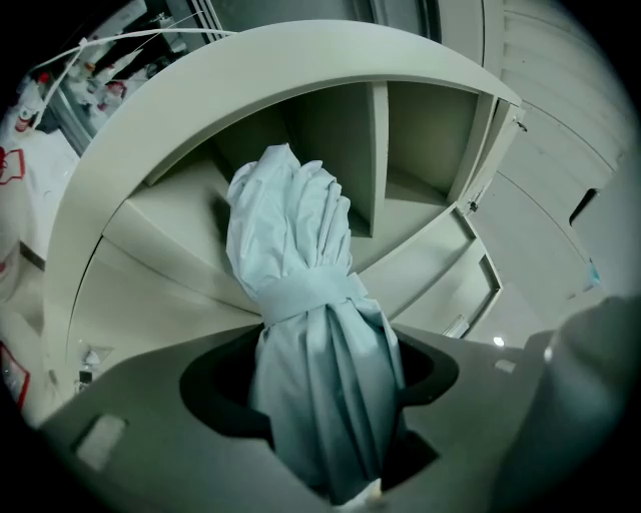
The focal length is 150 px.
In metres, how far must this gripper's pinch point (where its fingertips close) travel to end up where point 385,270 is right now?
0.196

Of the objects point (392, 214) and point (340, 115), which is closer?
point (340, 115)

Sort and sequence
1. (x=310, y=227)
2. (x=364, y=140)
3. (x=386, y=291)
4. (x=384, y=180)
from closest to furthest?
(x=310, y=227), (x=364, y=140), (x=384, y=180), (x=386, y=291)

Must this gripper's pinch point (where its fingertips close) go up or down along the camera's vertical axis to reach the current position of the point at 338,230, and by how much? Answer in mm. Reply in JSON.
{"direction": "up", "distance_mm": 70}

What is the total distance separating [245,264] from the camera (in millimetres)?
94

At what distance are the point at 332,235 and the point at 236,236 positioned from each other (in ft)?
0.219

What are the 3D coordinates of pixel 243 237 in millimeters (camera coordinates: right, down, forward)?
(-52, -11, 95)

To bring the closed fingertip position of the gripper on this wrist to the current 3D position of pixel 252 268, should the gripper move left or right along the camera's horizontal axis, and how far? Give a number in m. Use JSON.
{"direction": "left", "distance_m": 0.054}

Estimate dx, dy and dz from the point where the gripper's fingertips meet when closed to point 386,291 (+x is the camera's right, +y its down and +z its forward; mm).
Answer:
(108, 14, 148)

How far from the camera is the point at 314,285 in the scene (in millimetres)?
90

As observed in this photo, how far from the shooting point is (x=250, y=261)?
0.095 meters

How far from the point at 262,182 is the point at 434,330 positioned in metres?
0.357

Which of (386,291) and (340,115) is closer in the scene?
(340,115)

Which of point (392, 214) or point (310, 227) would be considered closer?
point (310, 227)

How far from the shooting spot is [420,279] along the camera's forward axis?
0.257m

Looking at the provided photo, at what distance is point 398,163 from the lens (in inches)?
15.62

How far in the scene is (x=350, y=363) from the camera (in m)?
0.065

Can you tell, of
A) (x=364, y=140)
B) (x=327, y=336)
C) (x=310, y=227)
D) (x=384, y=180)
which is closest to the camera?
(x=327, y=336)

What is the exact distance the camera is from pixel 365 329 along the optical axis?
7.5 cm

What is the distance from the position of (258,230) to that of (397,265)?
0.257m

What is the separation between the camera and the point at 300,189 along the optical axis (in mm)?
104

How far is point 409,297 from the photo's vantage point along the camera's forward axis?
0.818 ft

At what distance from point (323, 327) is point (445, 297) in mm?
294

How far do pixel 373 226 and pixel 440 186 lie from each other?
0.244 metres

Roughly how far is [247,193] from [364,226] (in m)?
0.268

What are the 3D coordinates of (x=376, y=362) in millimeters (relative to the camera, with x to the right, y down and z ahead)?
(26, 53, 62)

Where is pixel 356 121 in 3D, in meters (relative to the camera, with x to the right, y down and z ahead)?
(0.042, -0.163, 0.148)
